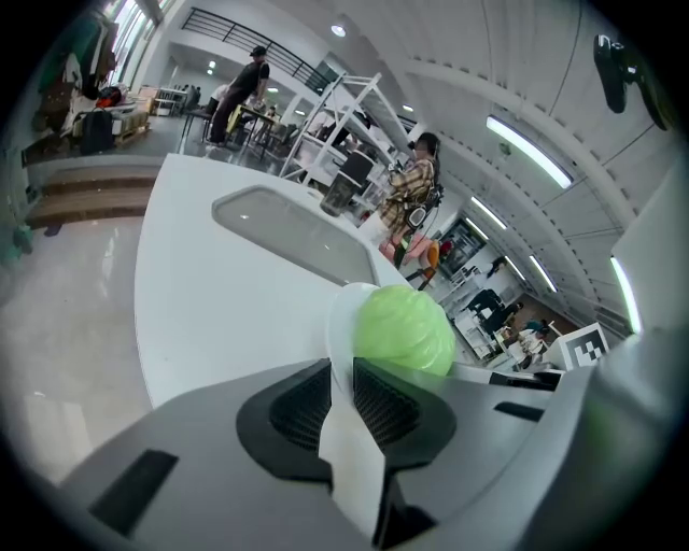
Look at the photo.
1. Depth reading at pixel 300,185, in meters? A rough figure will do.
0.6
2. Is it the case that pixel 480,173 lies farther from the camera than pixel 374,142?
yes
3. Which has the lower depth value, pixel 484,188 or pixel 218,320?
pixel 218,320
4. Guess how far pixel 453,168 is from the lens. Use meters. A rough figure will do.
3.3
5. For the log: distance between pixel 484,188 and pixel 480,173, in meters? A rough figure will do.
0.6
6. How far is pixel 374,142 from pixel 218,320, in meters? A rough figure will do.
2.5
7. does pixel 223,301 exceed 0.3 m in distance from the camera
no
8. What is the direct line distance between pixel 453,168 and pixel 300,185, in meters? A rough figure will do.
4.7
